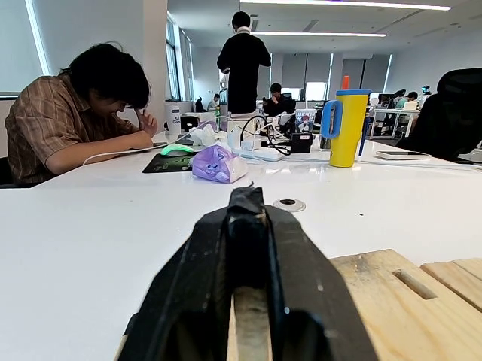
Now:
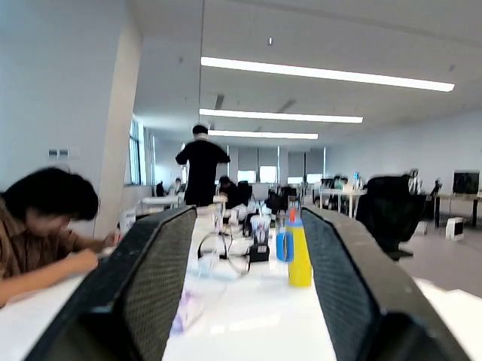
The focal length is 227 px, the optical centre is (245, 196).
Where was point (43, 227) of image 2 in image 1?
[103, 107]
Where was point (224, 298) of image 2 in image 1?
[266, 169]
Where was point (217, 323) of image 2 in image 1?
[260, 179]
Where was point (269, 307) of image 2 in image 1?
[308, 175]
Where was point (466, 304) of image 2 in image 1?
out of view
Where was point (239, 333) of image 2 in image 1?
[279, 185]
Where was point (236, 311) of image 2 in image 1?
[277, 175]
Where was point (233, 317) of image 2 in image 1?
[274, 178]
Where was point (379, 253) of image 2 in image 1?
on the gripper
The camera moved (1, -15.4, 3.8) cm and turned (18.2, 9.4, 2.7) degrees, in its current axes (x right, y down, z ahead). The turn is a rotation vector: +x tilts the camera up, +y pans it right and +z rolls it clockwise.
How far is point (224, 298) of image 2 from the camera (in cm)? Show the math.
In image 1: (266, 169)
Lens distortion: small
Without the rotation = (266, 169) rotated by (-18.2, -9.4, -2.7) degrees = (229, 242)
Shift in y = 242 − 298 = -56 px
Pixels from centre = 242 − 196 = 46 px
Depth = (focal length × move down − pixels from centre × move ahead) ÷ shift = (227 × (-15.4) − 46 × 3.8) ÷ (-56) = (-3495.8 − 174.8) ÷ (-56) = -3670.6 ÷ (-56) = 65.5 cm
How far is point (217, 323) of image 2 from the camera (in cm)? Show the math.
In image 1: (260, 179)
Lens distortion: small
Without the rotation = (260, 179) rotated by (-18.2, -9.4, -2.7) degrees = (223, 253)
Shift in y = 253 − 323 = -70 px
Pixels from centre = 253 − 196 = 57 px
Depth = (focal length × move down − pixels from centre × move ahead) ÷ shift = (227 × (-15.4) − 57 × 3.8) ÷ (-70) = (-3495.8 − 216.6) ÷ (-70) = -3712.4 ÷ (-70) = 53.0 cm
